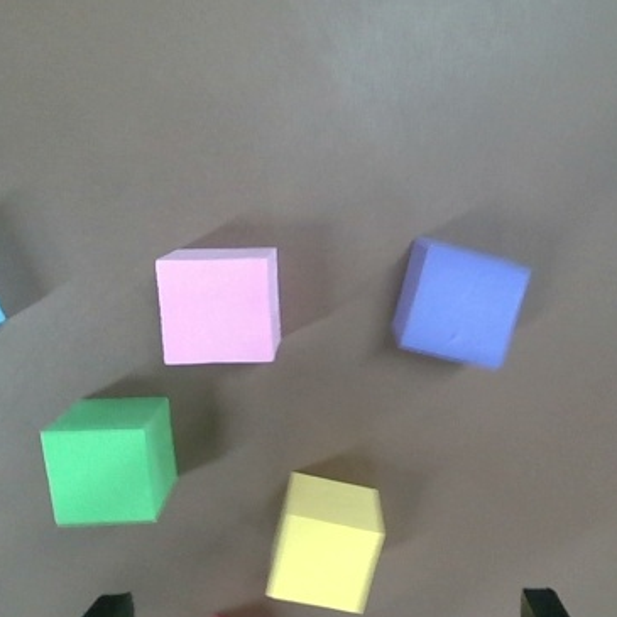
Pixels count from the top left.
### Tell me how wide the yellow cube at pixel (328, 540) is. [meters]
Around 0.064m across.

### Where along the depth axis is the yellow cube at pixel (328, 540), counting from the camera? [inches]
The camera is 15.9in from the yellow cube at pixel (328, 540).

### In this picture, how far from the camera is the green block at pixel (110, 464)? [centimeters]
Approximately 38.1cm.

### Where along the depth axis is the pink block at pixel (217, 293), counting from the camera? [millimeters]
361mm, roughly.

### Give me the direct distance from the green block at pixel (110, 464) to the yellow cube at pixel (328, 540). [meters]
Just about 0.138m.

